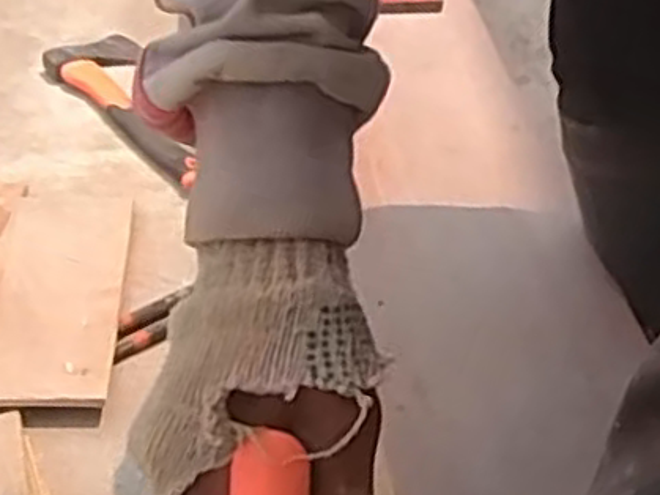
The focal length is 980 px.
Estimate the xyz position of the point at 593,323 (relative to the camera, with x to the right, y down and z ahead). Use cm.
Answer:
(17.9, 5.6, 70.7)

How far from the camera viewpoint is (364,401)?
1.040 ft

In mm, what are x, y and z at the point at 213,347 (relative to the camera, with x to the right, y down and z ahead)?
(-40, 34, 323)

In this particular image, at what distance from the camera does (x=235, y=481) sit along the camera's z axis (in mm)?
306

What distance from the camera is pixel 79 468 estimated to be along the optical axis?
83.4cm

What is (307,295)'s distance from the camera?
1.077ft

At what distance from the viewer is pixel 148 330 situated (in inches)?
37.63

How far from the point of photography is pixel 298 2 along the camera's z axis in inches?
13.69

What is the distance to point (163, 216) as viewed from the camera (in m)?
1.095

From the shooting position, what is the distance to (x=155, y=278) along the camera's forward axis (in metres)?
1.013

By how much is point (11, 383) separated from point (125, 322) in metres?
0.141

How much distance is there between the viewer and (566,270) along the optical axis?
0.743 m

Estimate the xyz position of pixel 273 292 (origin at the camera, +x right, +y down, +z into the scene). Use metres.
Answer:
(-0.020, 0.016, 0.326)
